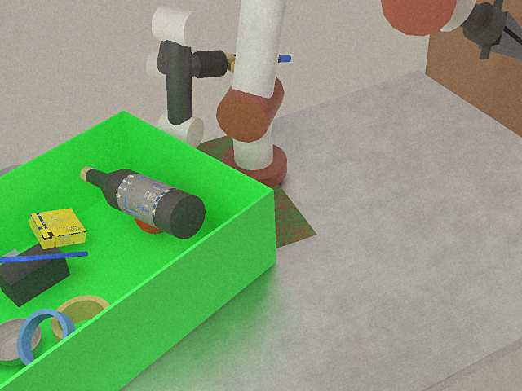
Tell me how far it is between the phone at (42,257) and the bowl at (10,341). [meters] Digits only.
Answer: 0.17
What's the camera depth reading for the box at (57,228), in meters? Digits only.
Answer: 1.30
Give the 3D distance separating the bottle at (149,200) and the box at (57,228). [meters] Digits only.
Answer: 0.21
Work out how far point (2,357) is from point (498,198). [meters] Digits only.
Answer: 0.97
Distance from point (225,301) to point (134,34), in meters? Digits only.
Answer: 3.13
